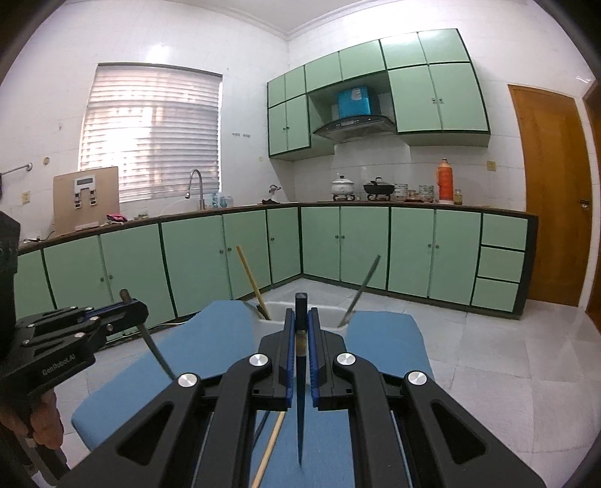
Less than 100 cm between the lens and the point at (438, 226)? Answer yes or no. no
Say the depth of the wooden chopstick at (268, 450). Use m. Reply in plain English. Along the camera's viewing axis, the wooden chopstick at (268, 450) is 0.210 m out.
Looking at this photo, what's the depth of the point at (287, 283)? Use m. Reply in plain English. The point at (287, 283) lies at roughly 2.295 m from the camera.
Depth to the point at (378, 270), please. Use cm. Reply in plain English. Along the camera's viewing axis, the point at (378, 270) is 185.5 cm out.
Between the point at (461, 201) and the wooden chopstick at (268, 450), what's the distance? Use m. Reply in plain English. The straight-line distance between the point at (461, 201) and the wooden chopstick at (268, 450) is 1.866 m.
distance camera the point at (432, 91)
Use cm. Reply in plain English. Along the camera's viewing axis, the point at (432, 91) is 124.0 cm out.
